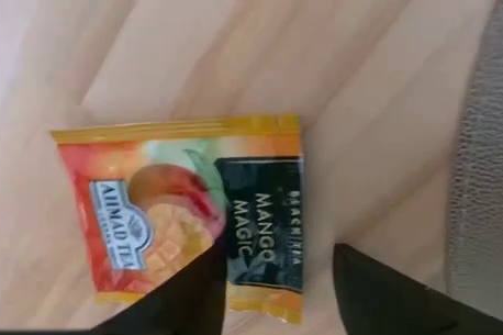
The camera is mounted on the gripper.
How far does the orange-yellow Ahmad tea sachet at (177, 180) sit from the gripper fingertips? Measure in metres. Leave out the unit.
0.041
